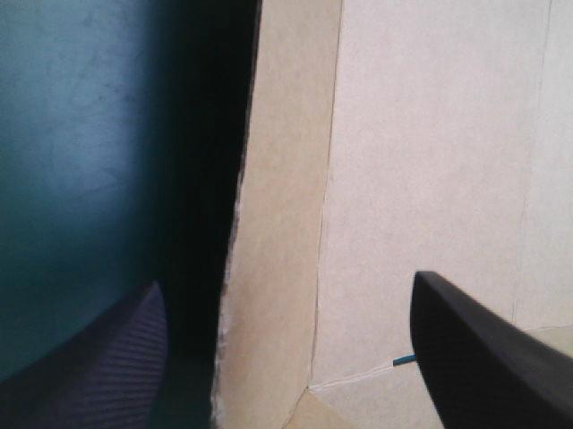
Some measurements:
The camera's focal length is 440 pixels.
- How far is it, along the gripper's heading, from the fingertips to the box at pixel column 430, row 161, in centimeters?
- 16.1 cm
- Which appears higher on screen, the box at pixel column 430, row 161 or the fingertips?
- the box at pixel column 430, row 161
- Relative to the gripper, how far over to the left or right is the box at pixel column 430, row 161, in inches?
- 3.6 in right
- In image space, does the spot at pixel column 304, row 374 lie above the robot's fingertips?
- no
